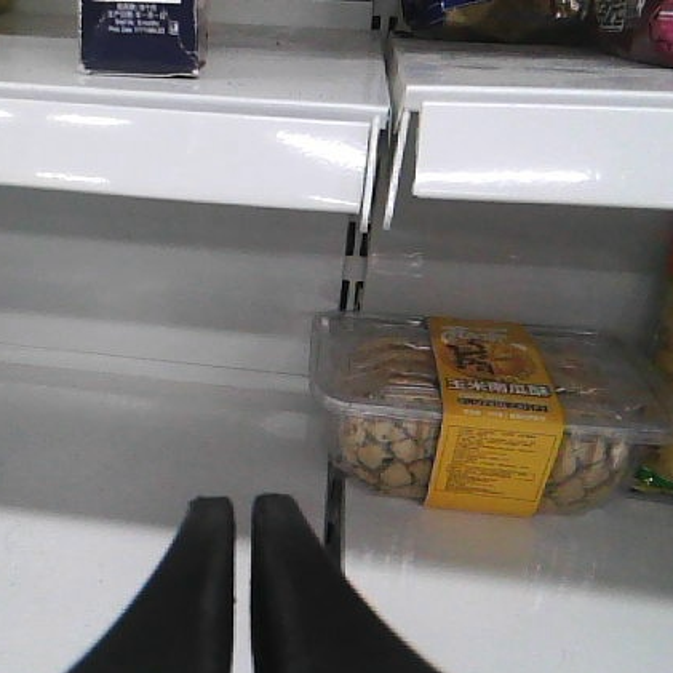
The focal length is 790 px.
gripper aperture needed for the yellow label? 2.9 in
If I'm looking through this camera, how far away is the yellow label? 19.7 in
